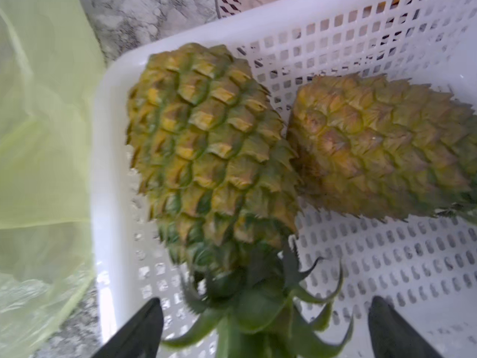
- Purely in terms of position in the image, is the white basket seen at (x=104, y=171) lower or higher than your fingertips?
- higher
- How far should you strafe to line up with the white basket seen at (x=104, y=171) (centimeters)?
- 10.2 cm left
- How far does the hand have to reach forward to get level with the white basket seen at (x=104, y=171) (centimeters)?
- roughly 7.5 cm
